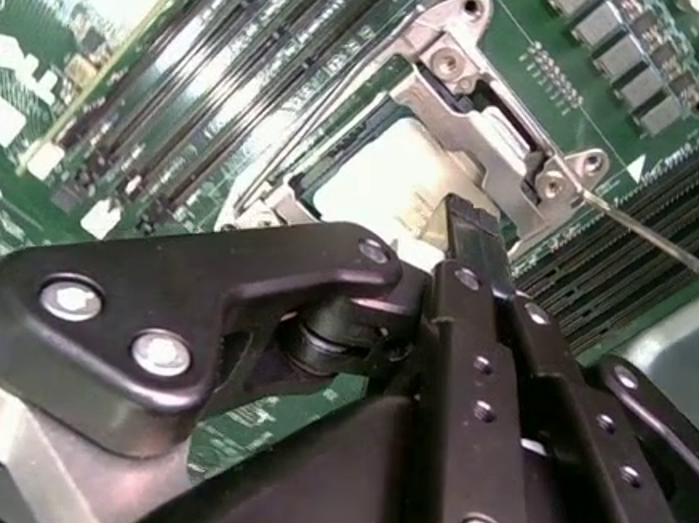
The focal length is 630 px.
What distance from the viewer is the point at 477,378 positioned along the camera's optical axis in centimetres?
8.8

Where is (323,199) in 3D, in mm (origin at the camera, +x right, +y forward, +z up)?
(-7, 181, 18)

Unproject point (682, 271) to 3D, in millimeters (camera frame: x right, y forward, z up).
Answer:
(106, 192, -3)

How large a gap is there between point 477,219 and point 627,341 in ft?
0.303

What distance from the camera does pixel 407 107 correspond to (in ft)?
0.554

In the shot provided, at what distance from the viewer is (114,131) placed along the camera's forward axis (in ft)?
0.584

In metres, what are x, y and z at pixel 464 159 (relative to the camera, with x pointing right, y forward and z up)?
(0.032, 0.173, 0.028)

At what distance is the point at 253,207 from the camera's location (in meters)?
0.188

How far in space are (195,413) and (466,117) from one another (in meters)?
0.114

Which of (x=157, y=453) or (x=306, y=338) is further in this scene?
(x=306, y=338)

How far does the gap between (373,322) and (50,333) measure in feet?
0.182

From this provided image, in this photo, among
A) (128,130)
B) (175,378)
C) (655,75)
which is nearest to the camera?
(175,378)

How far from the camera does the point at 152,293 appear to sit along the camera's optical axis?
8.0 cm

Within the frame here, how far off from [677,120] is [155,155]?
14.6cm

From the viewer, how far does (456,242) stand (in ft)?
0.451

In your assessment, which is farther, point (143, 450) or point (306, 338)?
point (306, 338)

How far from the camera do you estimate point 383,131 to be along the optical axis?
170mm

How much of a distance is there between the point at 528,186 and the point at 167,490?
5.48 inches

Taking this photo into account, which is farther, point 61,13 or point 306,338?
point 61,13

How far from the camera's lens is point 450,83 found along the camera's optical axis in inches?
6.60

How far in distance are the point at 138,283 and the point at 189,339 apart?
11 mm

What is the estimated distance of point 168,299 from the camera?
3.17 inches

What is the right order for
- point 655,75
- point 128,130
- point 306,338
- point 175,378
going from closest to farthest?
1. point 175,378
2. point 306,338
3. point 655,75
4. point 128,130
